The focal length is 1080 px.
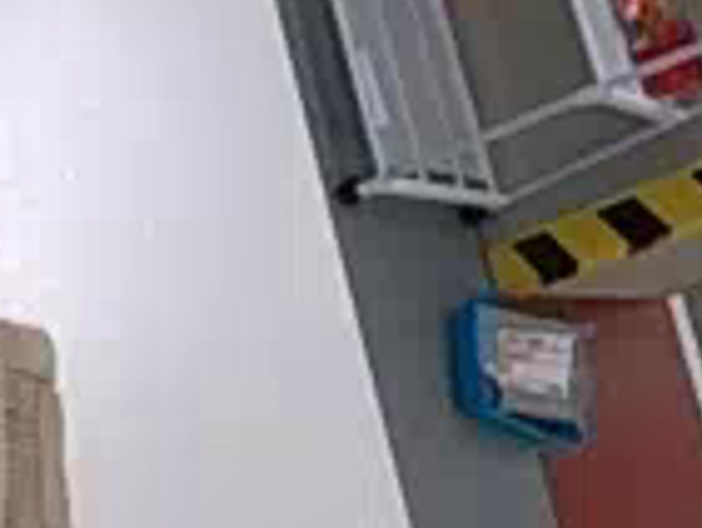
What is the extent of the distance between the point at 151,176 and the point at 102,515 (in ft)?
0.378

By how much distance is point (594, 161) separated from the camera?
1.975 m

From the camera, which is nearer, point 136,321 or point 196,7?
point 136,321

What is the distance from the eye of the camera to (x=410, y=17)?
2.129m

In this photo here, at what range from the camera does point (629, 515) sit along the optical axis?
7.530 ft

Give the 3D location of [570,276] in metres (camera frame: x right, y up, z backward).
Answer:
(0.416, -0.023, -2.092)

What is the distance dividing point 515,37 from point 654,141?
0.373 metres

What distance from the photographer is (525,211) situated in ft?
6.886

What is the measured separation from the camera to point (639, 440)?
2440 millimetres

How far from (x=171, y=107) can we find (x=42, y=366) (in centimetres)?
11.8

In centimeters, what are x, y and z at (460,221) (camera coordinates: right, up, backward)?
(21.2, 8.4, -214.3)

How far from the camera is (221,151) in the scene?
387mm

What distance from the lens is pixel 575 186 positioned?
80.02 inches

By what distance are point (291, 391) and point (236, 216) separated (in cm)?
6.5

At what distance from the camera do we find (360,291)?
1.818m

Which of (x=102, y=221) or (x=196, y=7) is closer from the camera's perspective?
(x=102, y=221)

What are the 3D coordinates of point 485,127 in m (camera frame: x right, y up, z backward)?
(0.264, 0.274, -2.169)

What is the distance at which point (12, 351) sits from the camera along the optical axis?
286 mm

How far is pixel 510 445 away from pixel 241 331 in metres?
1.708

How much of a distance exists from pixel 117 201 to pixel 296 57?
5.210 feet
